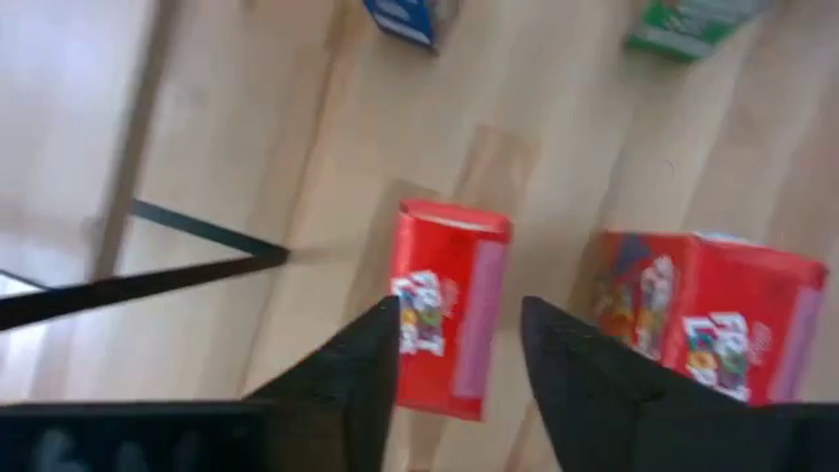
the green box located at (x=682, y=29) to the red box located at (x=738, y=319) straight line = 15.3 cm
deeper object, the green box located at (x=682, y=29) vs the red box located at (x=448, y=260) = the green box
